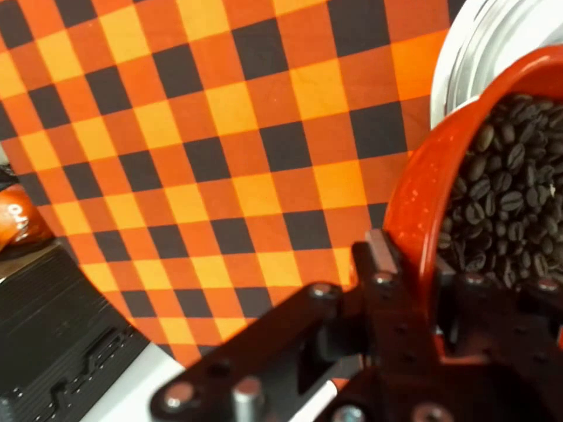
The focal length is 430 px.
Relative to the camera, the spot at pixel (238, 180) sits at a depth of 16.1 inches.
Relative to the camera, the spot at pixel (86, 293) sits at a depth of 55.5 inches.
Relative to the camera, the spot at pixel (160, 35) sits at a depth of 14.7 inches.
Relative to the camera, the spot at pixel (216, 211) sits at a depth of 17.2 inches.
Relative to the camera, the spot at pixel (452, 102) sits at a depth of 9.5 inches.
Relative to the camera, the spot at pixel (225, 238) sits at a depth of 17.7 inches.
